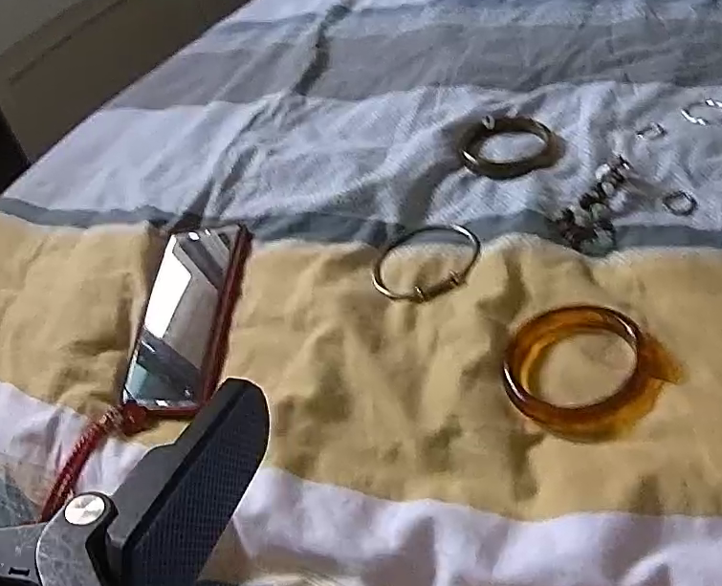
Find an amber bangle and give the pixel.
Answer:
(578,372)

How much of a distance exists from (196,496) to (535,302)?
265 millimetres

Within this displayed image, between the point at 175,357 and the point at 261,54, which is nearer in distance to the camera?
the point at 175,357

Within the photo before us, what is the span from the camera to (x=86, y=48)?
1282 millimetres

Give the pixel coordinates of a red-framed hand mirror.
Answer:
(185, 322)

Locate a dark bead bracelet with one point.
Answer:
[591, 209]

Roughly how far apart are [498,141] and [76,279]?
0.380 m

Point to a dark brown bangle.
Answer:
[510,145]

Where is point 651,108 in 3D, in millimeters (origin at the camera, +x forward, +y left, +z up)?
(415, -231, 148)

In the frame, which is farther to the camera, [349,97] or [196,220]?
[349,97]

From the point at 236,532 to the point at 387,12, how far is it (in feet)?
2.186

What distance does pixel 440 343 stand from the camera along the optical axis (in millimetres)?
328

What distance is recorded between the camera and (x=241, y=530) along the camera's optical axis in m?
0.275

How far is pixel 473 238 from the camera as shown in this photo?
1.227ft

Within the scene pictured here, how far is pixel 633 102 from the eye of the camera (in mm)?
426

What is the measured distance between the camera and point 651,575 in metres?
0.198

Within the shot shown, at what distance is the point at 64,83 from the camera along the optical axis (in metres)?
1.245

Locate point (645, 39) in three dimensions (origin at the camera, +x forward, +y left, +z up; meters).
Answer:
(0.499, -0.278, 0.254)

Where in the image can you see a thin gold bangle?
(428, 263)

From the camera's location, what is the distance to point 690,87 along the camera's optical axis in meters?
0.422

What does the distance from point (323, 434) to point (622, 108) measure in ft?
1.121

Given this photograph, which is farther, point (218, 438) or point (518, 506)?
point (518, 506)
